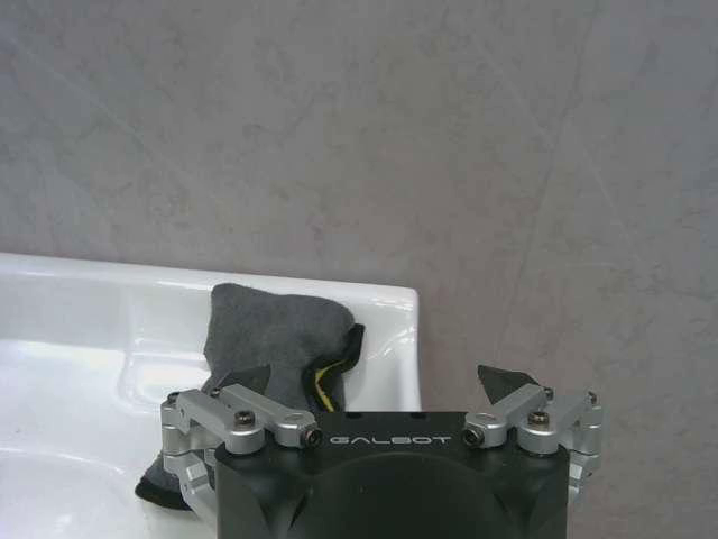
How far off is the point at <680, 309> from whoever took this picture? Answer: 33.8 cm, roughly.
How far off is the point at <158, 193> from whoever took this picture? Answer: 31.0 cm, roughly.
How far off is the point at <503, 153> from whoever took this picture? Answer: 28.7 cm, roughly.
